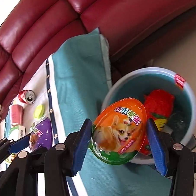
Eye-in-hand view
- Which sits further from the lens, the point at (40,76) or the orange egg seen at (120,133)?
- I think the point at (40,76).
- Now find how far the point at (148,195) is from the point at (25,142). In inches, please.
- They're about 9.4 in apart.
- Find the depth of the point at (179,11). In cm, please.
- I'd say 44.6 cm.
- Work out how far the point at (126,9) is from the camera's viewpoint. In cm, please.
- 51.1 cm or so.
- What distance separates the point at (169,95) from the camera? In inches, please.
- Looks like 13.7 in.
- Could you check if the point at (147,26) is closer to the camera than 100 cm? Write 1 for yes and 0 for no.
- 1
